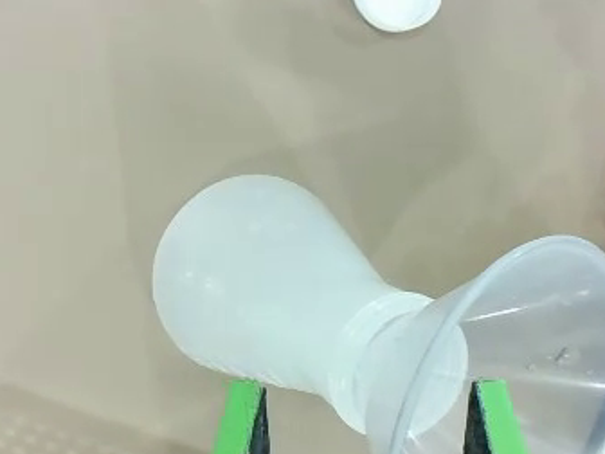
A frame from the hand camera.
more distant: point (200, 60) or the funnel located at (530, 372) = Point (200, 60).
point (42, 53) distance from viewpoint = 292 millimetres.
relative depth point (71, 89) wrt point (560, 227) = -129 millimetres.
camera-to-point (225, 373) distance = 347 millimetres.
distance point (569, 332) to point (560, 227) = 272 millimetres.
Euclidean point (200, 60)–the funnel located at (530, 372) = 222 millimetres.
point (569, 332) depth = 178 millimetres.
